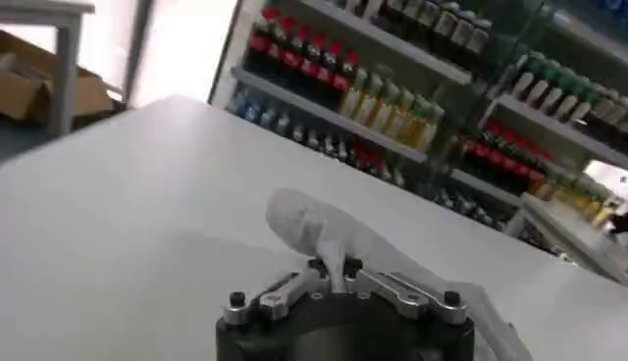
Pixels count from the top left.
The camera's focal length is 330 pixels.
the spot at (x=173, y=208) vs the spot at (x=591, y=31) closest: the spot at (x=173, y=208)
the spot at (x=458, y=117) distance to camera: 130.1 centimeters
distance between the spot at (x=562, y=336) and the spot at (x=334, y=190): 35.8 centimeters
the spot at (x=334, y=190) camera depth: 50.4 centimeters
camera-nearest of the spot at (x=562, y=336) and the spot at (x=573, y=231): the spot at (x=562, y=336)
